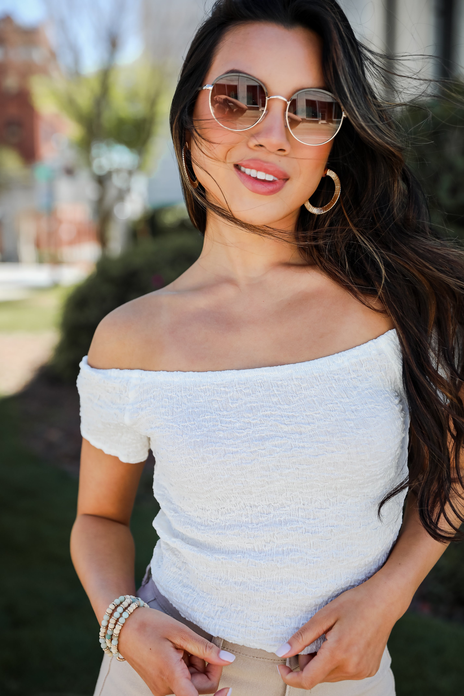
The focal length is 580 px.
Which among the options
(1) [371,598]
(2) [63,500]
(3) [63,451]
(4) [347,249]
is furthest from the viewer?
(3) [63,451]

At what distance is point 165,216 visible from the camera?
1273 centimetres

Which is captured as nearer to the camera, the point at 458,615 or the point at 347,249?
the point at 347,249

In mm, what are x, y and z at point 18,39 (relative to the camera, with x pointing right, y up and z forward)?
(-4775, 6894, 12961)

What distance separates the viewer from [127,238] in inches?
693

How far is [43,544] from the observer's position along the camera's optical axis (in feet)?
13.9

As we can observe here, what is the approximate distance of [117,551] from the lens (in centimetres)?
157

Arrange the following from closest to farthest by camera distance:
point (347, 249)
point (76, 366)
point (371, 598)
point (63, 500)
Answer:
point (371, 598), point (347, 249), point (63, 500), point (76, 366)

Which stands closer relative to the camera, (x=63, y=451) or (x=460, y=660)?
(x=460, y=660)

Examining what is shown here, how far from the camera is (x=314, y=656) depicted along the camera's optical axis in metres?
1.25

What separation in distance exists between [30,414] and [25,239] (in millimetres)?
25493

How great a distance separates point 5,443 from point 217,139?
218 inches

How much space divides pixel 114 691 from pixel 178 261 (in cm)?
546

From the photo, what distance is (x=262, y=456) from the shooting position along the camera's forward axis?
1.29 meters

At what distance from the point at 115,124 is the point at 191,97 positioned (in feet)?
55.3

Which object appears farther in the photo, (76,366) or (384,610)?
(76,366)

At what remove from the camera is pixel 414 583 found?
1.32 metres

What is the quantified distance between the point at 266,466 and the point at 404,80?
1299 millimetres

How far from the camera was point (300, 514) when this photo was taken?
4.22 feet

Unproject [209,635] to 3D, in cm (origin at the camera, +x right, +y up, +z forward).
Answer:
(-5, -67, 135)

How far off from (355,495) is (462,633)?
7.28ft

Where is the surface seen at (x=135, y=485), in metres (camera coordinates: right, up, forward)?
(-0.27, -0.39, 1.65)

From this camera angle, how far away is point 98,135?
11.7 meters
